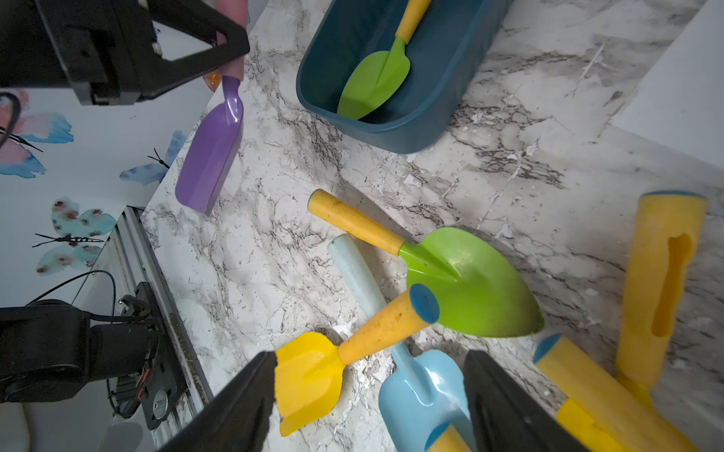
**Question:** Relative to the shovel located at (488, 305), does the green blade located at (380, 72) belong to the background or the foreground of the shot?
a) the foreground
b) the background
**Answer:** b

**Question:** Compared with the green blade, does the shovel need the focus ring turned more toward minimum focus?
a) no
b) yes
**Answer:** b

